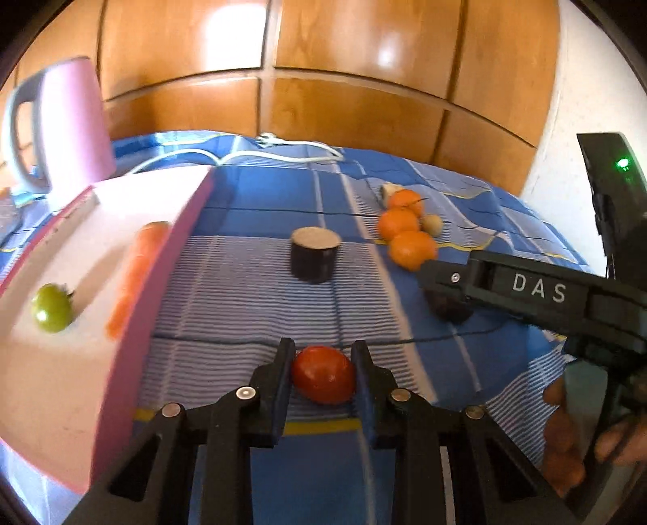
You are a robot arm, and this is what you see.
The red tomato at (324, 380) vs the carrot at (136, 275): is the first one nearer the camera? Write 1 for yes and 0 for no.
1
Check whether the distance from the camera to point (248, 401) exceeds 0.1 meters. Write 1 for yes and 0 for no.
0
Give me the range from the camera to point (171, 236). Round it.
about 0.14 meters
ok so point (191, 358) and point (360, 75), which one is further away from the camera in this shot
point (360, 75)
